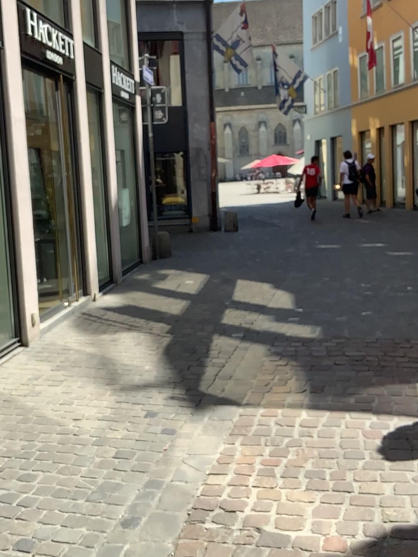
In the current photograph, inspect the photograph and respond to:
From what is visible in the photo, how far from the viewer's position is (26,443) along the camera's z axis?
3.48 m

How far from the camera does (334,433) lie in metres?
3.46

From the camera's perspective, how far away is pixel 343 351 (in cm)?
477

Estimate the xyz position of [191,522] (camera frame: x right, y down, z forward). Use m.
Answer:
(-0.07, 0.94, 2.70)

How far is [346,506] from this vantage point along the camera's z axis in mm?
2748

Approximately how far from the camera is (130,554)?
2.51 metres

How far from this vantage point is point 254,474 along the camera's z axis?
3062 mm

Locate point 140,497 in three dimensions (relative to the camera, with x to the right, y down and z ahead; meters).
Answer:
(-0.29, 0.92, 2.93)

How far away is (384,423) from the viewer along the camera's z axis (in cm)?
353

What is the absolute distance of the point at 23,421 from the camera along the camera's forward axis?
380 centimetres

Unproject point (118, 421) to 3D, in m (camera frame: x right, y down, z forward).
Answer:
(-0.50, 0.78, 3.79)

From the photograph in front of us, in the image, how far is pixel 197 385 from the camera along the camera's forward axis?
14.1 feet
